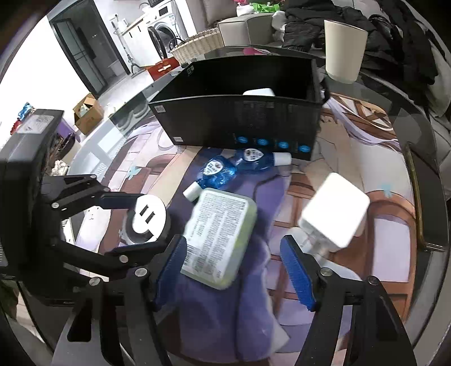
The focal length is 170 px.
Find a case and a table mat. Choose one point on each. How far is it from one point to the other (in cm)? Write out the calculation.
Case: at (220, 236), depth ≈ 13.1 cm
Table mat: at (254, 310), depth ≈ 11.7 cm
Offset in the image plane ≈ 6.6 cm
Depth offset = 13.1 - 11.7 = 1.4 cm
Total distance = √(offset in the image plane² + depth offset²) = √(6.6² + 1.4²) = 6.7 cm
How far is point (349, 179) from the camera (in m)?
0.150
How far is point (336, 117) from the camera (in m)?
0.190
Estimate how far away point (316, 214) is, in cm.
12.0
